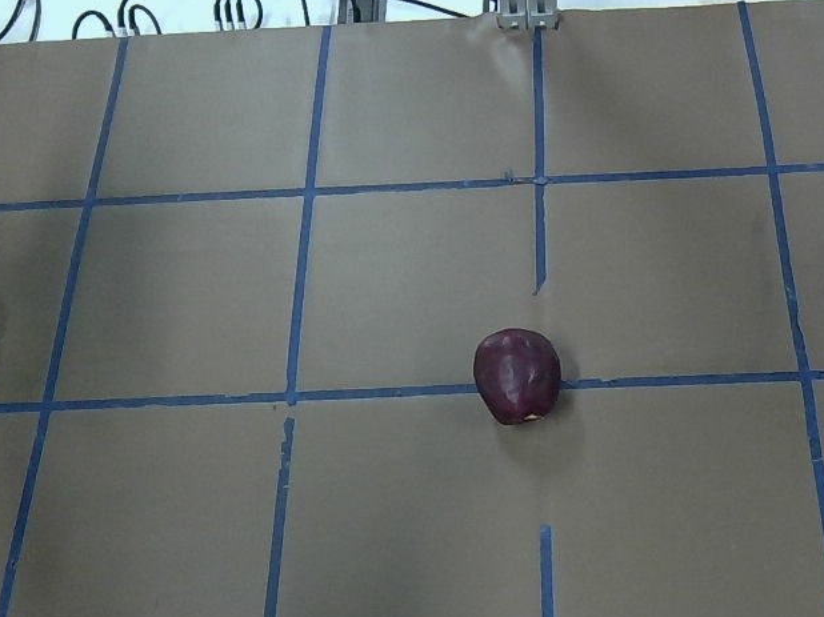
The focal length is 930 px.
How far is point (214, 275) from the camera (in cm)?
95.7
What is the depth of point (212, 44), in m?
1.09
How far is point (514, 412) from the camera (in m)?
0.82
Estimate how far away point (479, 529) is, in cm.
83.0
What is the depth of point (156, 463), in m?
0.87
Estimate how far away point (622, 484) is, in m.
0.84
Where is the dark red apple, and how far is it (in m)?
(516, 372), 0.816 m
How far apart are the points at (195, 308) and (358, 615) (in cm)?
36.5
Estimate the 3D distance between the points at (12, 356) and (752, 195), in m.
0.77
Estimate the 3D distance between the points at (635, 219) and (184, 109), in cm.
52.4
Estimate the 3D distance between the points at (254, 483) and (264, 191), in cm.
33.1
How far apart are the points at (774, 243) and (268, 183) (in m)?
0.54
